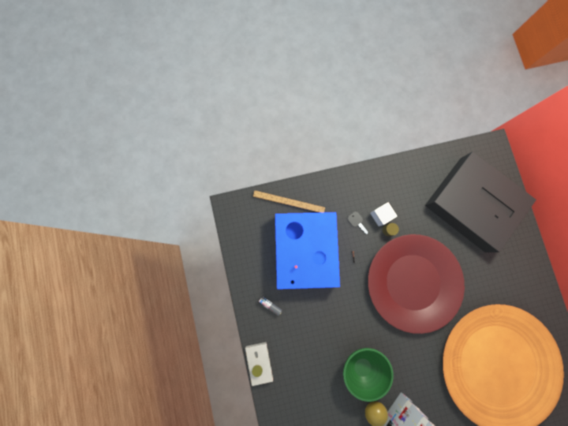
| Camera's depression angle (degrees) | 82 |
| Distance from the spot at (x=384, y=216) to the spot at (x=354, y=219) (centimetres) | 6.3 |
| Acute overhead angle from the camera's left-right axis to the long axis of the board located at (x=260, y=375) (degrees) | 79 |
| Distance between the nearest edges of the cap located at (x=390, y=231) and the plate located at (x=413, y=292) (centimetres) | 0.7 |
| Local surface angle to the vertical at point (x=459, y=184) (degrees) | 90 |
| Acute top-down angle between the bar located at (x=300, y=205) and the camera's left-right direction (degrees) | 14 |
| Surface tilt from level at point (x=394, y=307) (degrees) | 20 |
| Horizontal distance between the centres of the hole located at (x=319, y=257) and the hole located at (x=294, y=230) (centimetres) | 7.3 |
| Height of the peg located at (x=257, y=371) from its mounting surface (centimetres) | 0.7 |
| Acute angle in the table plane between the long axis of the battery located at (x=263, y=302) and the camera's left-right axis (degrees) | 34 |
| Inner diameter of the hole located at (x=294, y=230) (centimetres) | 3.6 |
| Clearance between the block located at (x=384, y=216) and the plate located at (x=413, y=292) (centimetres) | 3.7 |
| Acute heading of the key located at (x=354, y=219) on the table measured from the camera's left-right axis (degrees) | 52 |
